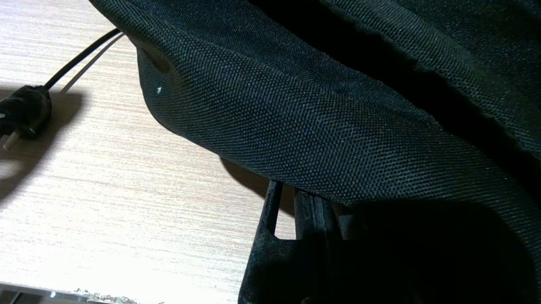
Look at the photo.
<question>How far back from the lens is the point at 81,121? Reply in plain English.</question>
<answer>It's about 10.1 inches away.</answer>
<question>quick q: the point at 121,150 under 4 inches from the cam?</question>
<answer>no</answer>
<question>How far away from the viewer does the point at 183,291 sit? Reply in plain English.</question>
<answer>I'd estimate 7.8 inches.</answer>
<question>Looking at this photo, what's the depth of the point at 130,149? Reply in plain English.</question>
<answer>It's about 9.7 inches away.</answer>
<question>Checking: how far is the point at 32,159 from my camera right now? Reply in plain English.</question>
<answer>Depth: 9.5 inches.</answer>
<question>how far away is the point at 64,18 from the camera in this shot
Reply in plain English.</question>
<answer>12.4 inches, roughly.</answer>
<question>How far is the point at 107,225 from where the picture was taken? Reply in plain English.</question>
<answer>8.6 inches, roughly.</answer>
